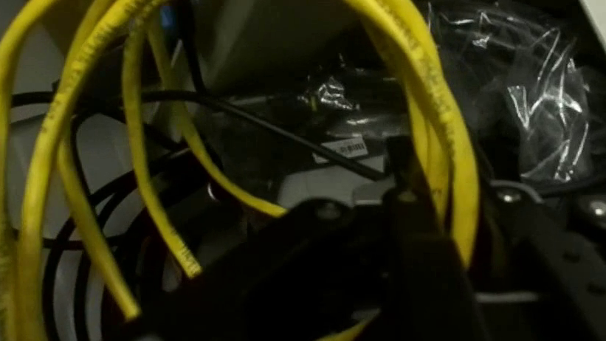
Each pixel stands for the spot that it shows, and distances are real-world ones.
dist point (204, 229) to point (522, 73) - 0.183 meters.
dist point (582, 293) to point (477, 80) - 0.154 meters.
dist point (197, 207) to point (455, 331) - 0.239 meters.
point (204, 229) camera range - 0.303 meters.
